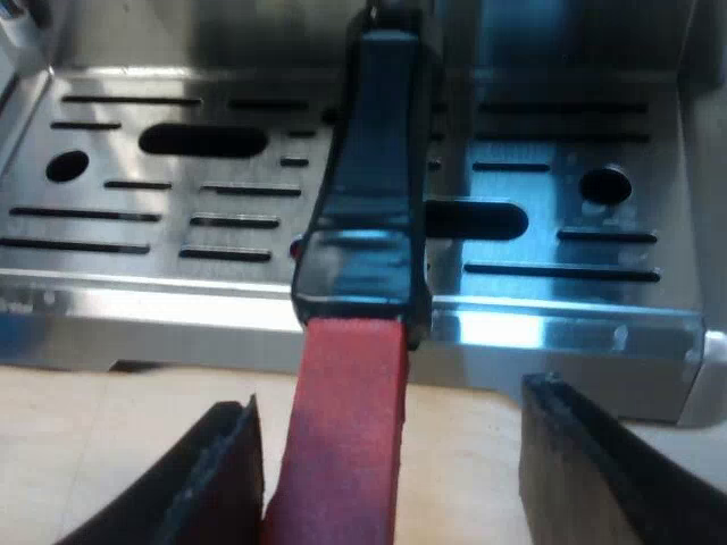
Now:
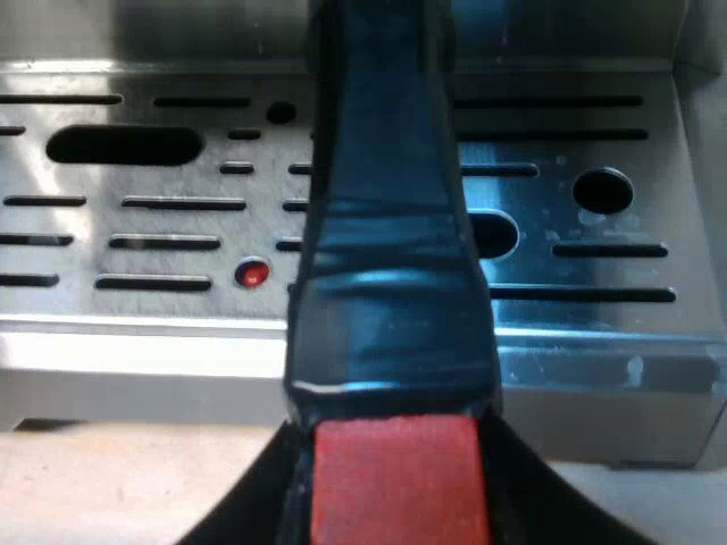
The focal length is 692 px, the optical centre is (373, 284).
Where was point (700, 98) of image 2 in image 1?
[700, 106]
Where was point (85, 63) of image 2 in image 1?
[171, 70]
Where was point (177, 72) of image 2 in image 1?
[247, 78]
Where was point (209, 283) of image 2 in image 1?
[269, 255]
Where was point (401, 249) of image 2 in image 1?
moved
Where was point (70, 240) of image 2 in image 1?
[159, 217]
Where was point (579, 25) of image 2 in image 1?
[594, 41]
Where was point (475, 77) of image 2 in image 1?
[501, 85]
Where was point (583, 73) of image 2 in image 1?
[597, 82]
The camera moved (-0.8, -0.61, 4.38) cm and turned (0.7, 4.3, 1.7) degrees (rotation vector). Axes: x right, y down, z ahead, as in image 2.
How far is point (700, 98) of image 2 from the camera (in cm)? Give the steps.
Same point in image 1: (700, 106)
Lens distortion: small
Without the rotation = (700, 106) rotated by (-0.7, -4.3, -1.7) degrees = (633, 112)
Parallax in x = 633 − 700 = -67 px
Pixels from centre = 633 − 373 = 260 px
Depth = (focal length × move right − pixels from centre × move ahead) / parallax = (692 × (-0.8) − 260 × 4.38) / (-67) = (-553.6 − 1138.8) / (-67) = -1692.4 / (-67) = 25.3 cm
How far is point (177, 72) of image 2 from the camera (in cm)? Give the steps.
Same point in image 1: (247, 78)
Lens distortion: small
Without the rotation = (247, 78) rotated by (-0.7, -4.3, -1.7) degrees = (187, 88)
Parallax in y = 88 − 72 = 16 px
Pixels from centre = 88 − 284 = -196 px
Depth = (focal length × move down − pixels from centre × move ahead) / parallax = (692 × (-0.61) − (-196) × 4.38) / 16 = (-422.12 − (-858.48)) / 16 = 436.36 / 16 = 27.3 cm
